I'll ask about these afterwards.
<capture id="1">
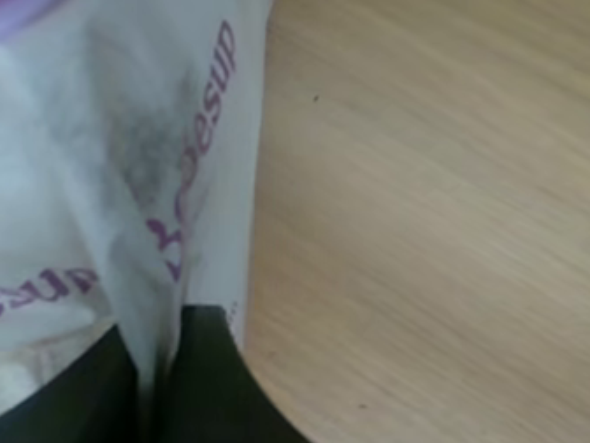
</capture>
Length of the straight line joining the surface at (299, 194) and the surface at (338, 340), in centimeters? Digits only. 4.4
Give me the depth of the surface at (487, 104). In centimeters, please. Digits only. 22.5
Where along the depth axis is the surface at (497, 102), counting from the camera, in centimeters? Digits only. 22.6
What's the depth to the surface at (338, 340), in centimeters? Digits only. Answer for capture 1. 19.4
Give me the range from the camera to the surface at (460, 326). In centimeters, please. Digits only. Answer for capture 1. 20.0
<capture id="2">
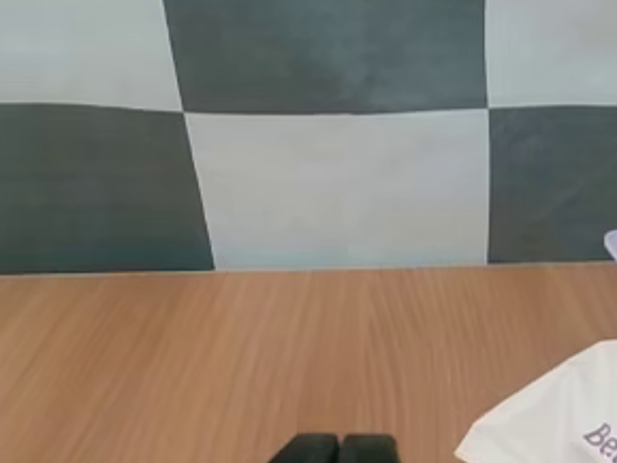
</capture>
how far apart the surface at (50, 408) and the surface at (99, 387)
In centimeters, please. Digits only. 2.2
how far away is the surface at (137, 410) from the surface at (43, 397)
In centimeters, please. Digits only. 4.7
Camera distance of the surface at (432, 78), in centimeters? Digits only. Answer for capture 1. 22.6
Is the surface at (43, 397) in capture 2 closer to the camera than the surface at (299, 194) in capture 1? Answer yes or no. No
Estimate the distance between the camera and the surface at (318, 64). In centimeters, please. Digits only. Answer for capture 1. 22.3
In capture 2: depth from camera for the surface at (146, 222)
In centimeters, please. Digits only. 47.4
